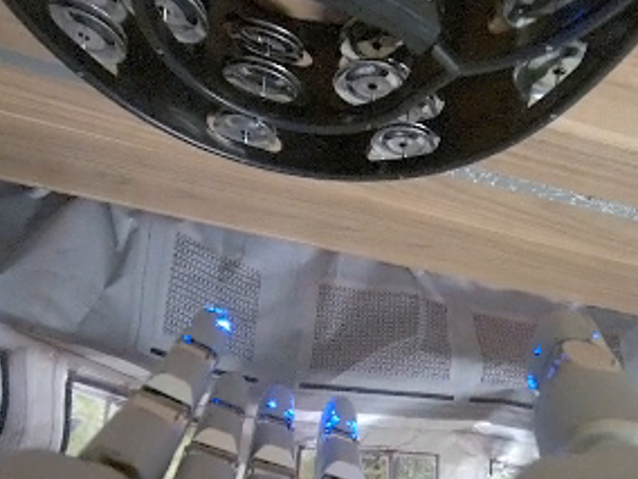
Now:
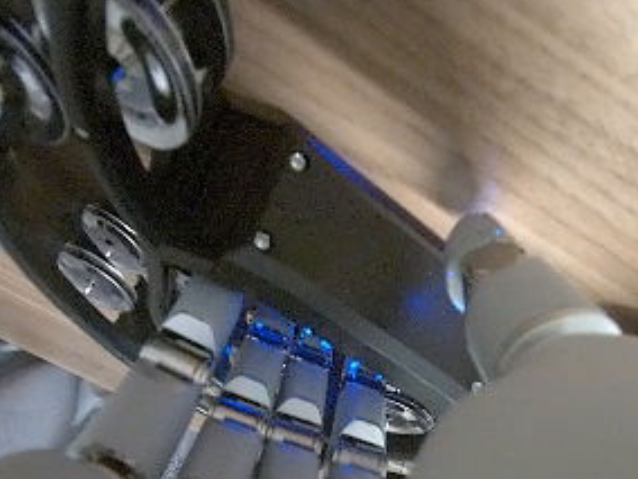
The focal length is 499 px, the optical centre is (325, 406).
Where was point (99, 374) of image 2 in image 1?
[124, 186]
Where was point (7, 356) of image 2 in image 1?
[41, 202]
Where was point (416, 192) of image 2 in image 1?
out of view
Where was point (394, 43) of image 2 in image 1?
out of view
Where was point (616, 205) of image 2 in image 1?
out of view
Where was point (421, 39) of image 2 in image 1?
out of view
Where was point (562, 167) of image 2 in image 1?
out of view
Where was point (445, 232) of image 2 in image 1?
out of view
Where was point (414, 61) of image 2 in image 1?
out of view
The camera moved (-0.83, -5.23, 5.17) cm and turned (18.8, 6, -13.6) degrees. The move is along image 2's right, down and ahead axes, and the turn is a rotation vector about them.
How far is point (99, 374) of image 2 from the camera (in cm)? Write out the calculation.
Match in image 1: (124, 186)
Lens distortion: small, but non-square pixels can throw off triangulation
Depth ≈ 47.6 cm
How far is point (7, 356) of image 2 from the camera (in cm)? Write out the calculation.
Match in image 1: (41, 202)
Lens distortion: small, but non-square pixels can throw off triangulation
Depth ≈ 51.6 cm
